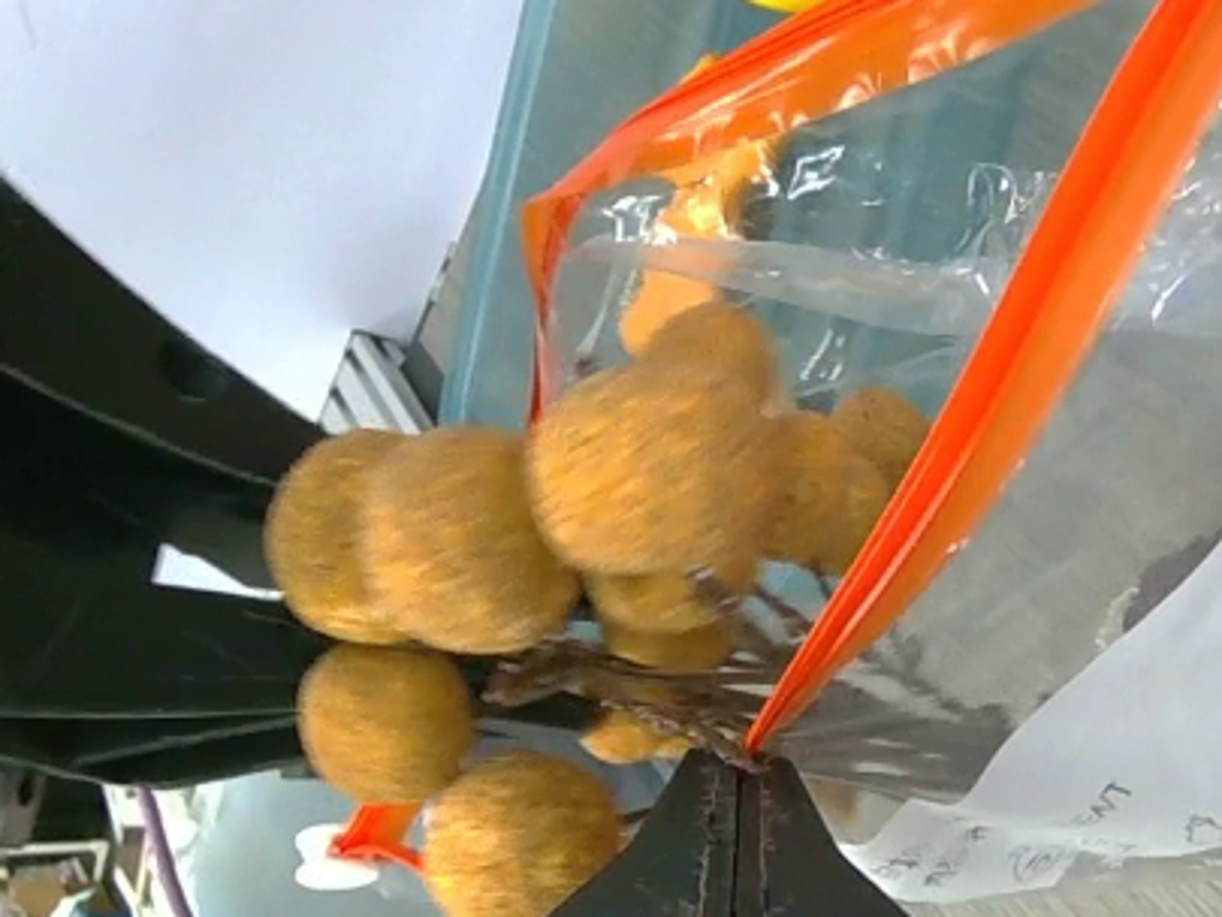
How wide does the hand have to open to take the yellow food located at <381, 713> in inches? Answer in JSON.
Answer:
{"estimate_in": 0.9}
